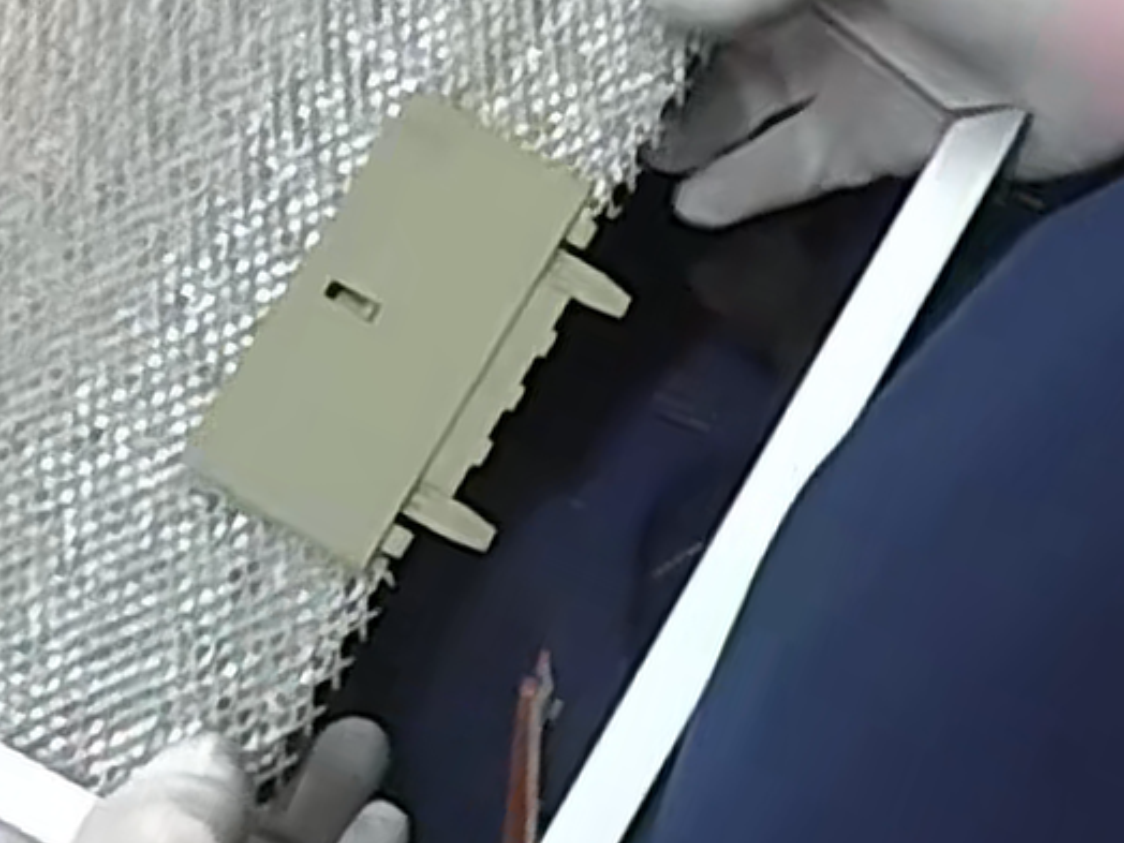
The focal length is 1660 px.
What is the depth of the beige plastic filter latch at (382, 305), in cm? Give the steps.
Edges: (538, 154), (310, 548)
Actual size ≈ 8.7 cm
Apparent size = √((538 - 310)² + (548 - 154)²) = 455 px
Depth = focal length · actual size / apparent size = 1660 · 8.7 / 455 = 31.7 cm
